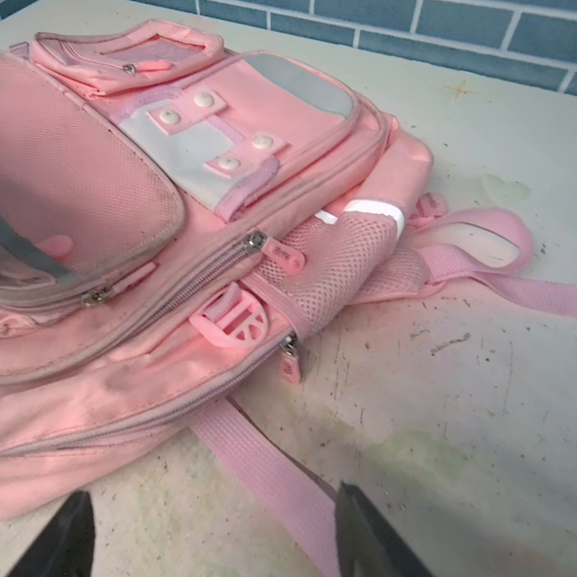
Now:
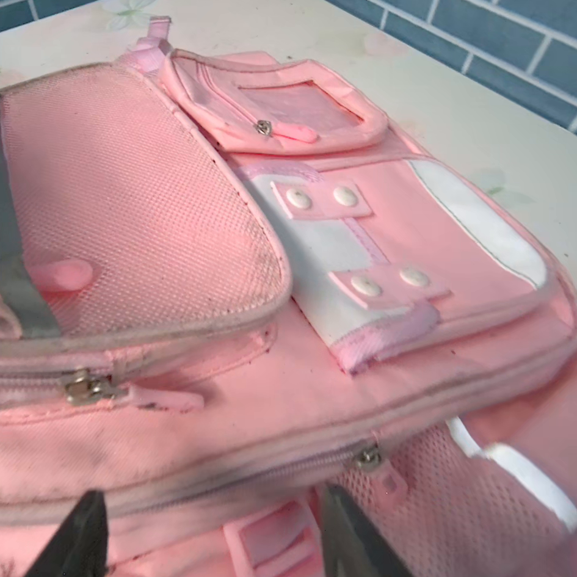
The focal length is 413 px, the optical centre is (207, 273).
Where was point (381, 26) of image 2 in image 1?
[197, 12]
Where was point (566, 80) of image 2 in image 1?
[337, 10]
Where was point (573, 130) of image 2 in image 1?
[357, 46]
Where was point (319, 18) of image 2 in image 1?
[143, 18]
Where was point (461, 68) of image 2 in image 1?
[266, 26]
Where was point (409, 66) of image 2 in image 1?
[223, 34]
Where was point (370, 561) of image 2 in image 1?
on the gripper
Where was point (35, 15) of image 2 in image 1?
out of view
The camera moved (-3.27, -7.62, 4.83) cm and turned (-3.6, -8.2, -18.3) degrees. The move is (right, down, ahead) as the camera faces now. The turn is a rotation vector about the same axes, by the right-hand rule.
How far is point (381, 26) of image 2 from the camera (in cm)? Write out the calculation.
Same point in image 1: (197, 12)
Lens distortion: small, but non-square pixels can throw off triangulation
Estimated depth: about 53.9 cm
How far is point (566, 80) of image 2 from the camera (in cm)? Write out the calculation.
Same point in image 1: (337, 10)
Lens distortion: small, but non-square pixels can throw off triangulation
Estimated depth: about 39.8 cm
